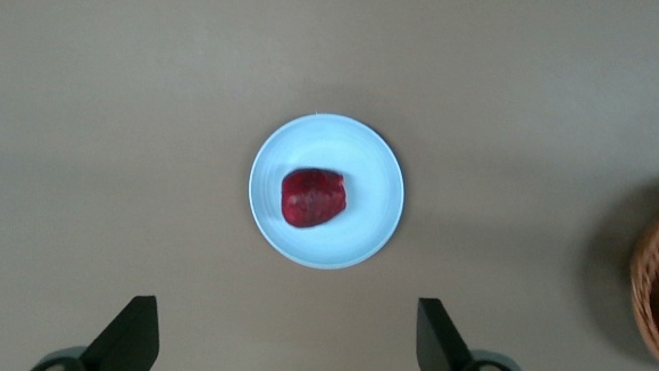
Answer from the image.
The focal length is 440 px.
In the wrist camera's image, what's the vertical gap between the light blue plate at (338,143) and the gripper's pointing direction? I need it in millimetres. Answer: Looks like 44 millimetres up.
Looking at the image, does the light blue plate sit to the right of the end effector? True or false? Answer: true
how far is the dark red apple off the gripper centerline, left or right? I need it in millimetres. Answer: Approximately 7 millimetres to the right.
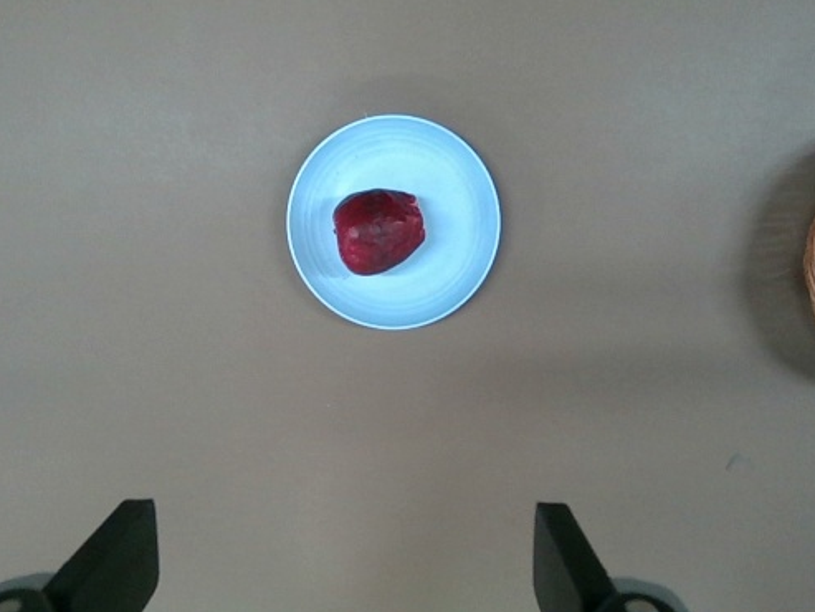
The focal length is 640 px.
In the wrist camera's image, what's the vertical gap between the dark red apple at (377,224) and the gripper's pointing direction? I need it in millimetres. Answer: Looks like 91 millimetres up.
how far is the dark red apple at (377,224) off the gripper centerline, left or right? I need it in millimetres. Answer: Approximately 3 millimetres to the right.
